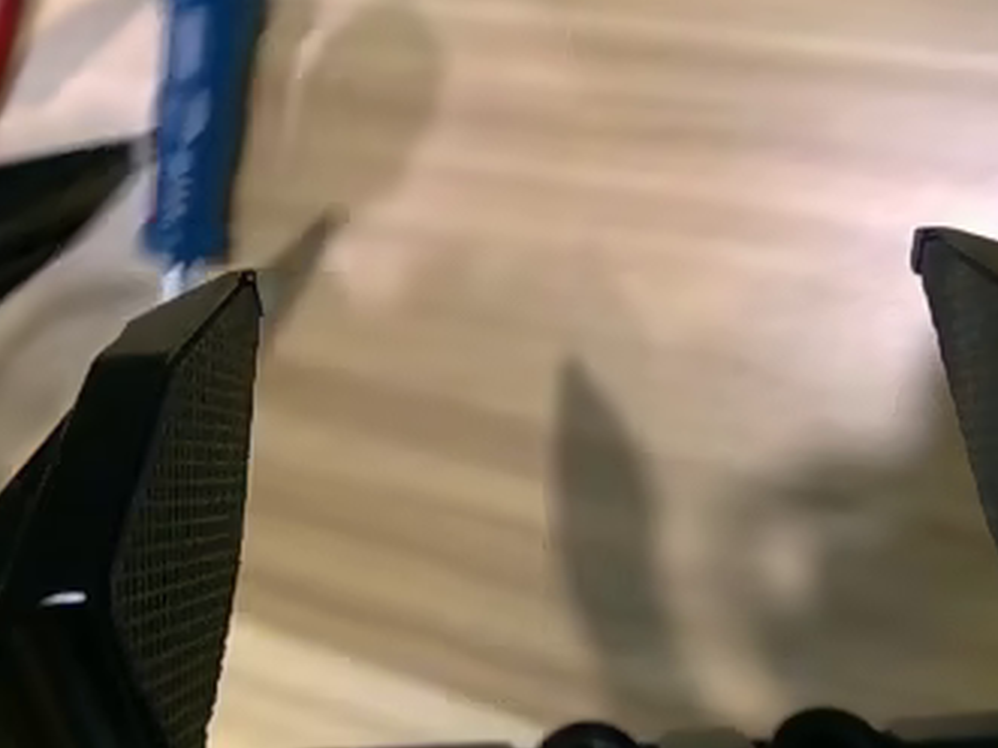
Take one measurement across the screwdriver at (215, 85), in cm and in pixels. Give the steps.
Real span ≈ 2.0 cm
Edge pixels: (159, 81), (252, 88)
Span in pixels = √((252 - 159)² + (88 - 81)²) = 93 px
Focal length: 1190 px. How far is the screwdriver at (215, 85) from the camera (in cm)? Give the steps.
Distance from the camera = focal length · real span / span in pixels = 1190 · 2.0 / 93 = 25.6 cm
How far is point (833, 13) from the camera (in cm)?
22.8
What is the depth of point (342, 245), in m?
0.26
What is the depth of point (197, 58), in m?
0.26
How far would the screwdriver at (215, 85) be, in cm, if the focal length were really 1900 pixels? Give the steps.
Distance from the camera = focal length · real span / span in pixels = 1900 · 2.0 / 93 = 40.9 cm
